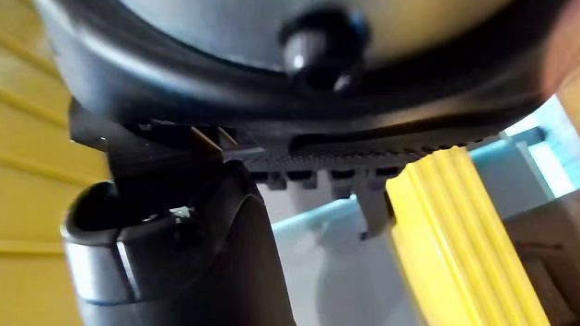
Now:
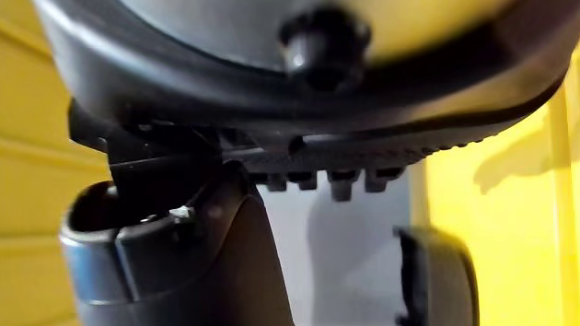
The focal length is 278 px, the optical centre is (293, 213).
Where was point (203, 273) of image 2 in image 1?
on the gripper
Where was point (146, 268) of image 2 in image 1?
on the gripper
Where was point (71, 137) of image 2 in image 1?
on the gripper
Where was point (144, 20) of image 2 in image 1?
on the gripper
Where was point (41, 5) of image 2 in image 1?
on the gripper
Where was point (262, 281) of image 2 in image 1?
on the gripper
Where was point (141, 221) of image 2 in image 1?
on the gripper
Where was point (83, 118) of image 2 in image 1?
on the gripper
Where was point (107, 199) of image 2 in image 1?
on the gripper
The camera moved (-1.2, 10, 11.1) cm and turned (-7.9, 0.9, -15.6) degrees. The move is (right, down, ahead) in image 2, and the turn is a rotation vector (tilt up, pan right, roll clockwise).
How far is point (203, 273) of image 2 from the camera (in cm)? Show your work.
In image 1: it moves with the camera, so can't triangulate
Depth ≈ 5.9 cm
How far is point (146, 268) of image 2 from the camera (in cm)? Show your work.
In image 1: it moves with the camera, so can't triangulate
Depth ≈ 5.5 cm
